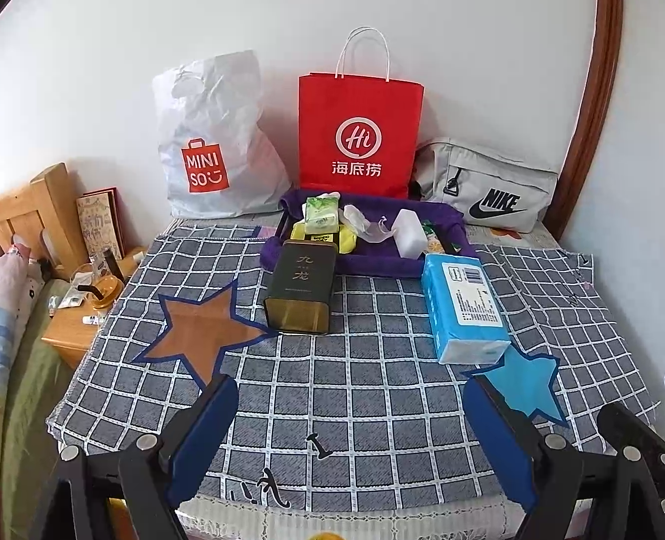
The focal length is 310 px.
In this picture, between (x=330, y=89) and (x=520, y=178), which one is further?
(x=520, y=178)

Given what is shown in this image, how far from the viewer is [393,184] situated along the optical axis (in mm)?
602

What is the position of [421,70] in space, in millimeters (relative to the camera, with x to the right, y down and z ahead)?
(184, -443, 547)

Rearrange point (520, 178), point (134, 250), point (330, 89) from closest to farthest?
point (330, 89), point (520, 178), point (134, 250)

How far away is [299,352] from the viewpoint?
363mm

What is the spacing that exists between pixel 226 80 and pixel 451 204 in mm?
493

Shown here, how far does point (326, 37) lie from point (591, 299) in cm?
76.9

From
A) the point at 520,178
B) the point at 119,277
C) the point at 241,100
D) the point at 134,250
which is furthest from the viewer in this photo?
the point at 134,250

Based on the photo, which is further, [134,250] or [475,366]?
[134,250]

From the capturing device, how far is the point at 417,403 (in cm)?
31.1

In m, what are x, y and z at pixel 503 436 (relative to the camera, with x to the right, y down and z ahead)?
(0.050, 0.048, 0.070)

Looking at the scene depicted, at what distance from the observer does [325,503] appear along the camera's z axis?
0.737 ft

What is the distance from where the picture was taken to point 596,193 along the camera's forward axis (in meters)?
0.569

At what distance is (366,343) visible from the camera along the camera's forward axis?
0.376 meters

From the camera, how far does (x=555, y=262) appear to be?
1.789ft

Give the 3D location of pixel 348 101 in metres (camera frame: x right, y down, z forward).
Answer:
(0.025, -0.307, 0.498)

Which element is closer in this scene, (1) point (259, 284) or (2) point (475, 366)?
(2) point (475, 366)

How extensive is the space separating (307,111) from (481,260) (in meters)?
0.426

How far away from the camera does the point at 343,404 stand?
0.312 meters

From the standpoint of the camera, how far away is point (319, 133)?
54.2cm

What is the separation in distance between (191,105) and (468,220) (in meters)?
0.586

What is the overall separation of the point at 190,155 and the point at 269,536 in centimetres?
56.3

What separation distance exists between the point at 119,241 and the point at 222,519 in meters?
0.822
